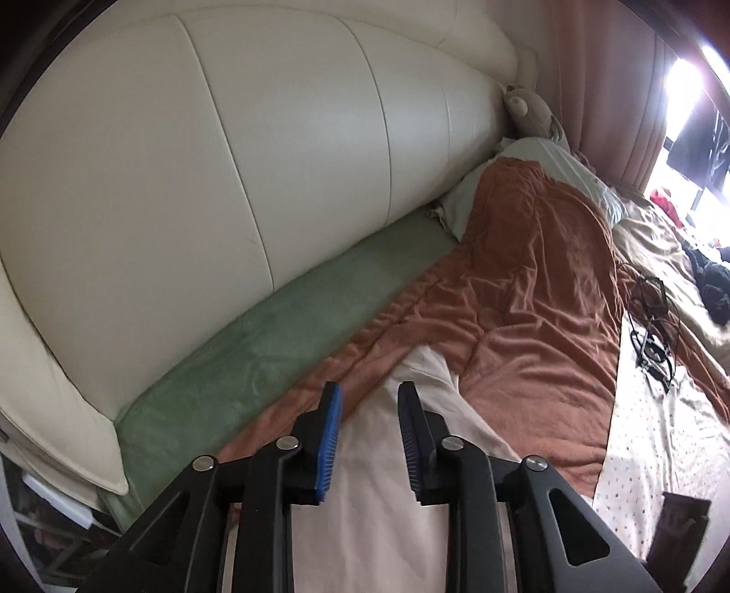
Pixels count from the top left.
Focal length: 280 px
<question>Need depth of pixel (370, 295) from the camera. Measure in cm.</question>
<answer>Around 40.6 centimeters.</answer>
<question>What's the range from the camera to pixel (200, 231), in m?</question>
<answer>Close to 0.196 meters.</answer>
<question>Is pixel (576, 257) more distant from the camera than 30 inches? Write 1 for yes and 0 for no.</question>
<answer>0</answer>
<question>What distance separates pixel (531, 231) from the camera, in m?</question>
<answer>The depth is 0.443 meters.</answer>
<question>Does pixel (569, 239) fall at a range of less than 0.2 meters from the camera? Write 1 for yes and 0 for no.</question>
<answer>0</answer>
